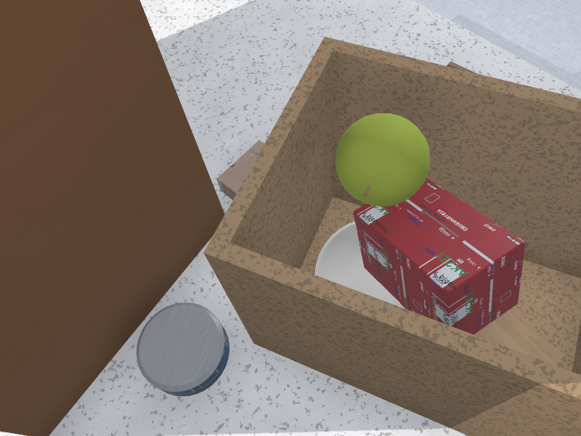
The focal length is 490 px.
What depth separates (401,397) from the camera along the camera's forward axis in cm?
41.7

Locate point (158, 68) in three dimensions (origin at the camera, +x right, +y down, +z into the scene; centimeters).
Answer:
(-9.5, -10.8, 35.4)

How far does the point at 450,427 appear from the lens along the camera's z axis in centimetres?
44.0

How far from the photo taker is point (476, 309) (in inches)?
13.73

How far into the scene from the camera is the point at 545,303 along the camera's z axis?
0.487 m

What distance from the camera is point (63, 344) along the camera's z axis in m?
0.416

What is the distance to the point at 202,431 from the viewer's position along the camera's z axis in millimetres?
457

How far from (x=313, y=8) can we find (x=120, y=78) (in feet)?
1.569

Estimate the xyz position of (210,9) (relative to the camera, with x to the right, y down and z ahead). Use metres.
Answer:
(-0.122, -0.318, 0.744)

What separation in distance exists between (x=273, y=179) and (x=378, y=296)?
216 mm

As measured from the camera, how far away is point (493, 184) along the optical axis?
43.0 centimetres

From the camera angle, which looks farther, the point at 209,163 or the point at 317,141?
the point at 209,163

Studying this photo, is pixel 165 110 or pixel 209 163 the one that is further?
pixel 209 163

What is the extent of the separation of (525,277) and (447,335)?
0.283 meters

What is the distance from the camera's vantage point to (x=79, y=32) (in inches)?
11.21

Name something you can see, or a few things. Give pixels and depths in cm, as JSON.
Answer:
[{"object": "box", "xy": [442, 258], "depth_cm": 33.8}, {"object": "can", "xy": [183, 349], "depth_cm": 46.0}]

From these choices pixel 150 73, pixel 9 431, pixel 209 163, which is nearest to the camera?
pixel 150 73

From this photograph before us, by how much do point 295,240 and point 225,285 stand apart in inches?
5.10
